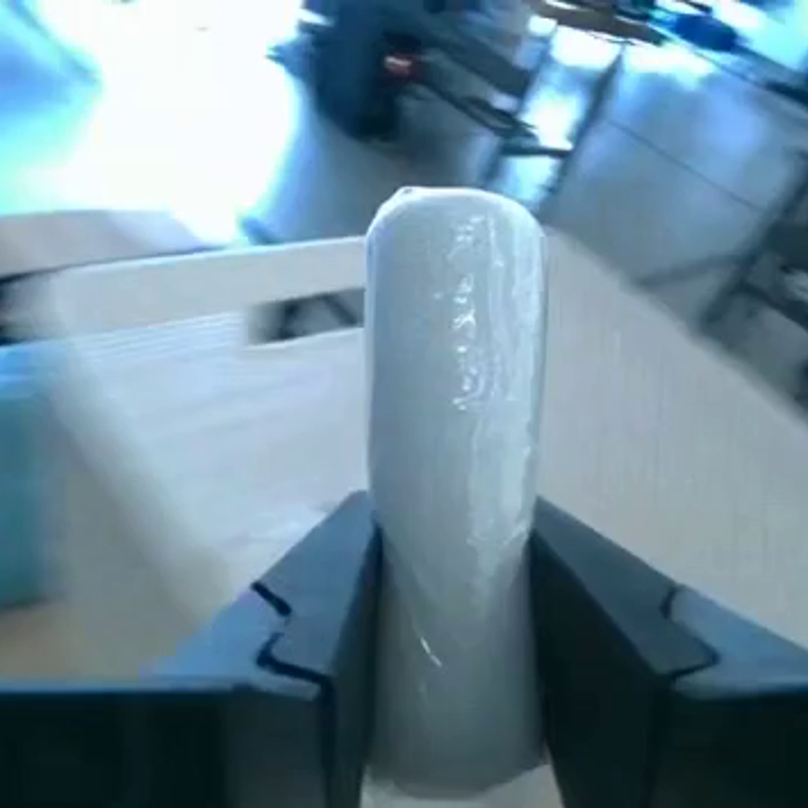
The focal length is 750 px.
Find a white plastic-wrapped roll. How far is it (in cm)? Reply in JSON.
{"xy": [456, 240], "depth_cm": 8.9}
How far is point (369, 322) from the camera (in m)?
0.093
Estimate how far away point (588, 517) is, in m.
0.445
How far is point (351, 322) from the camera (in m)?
0.378
